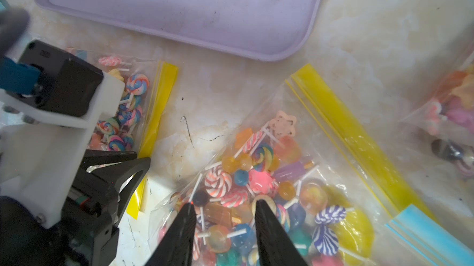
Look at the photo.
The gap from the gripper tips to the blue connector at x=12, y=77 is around 126 mm.
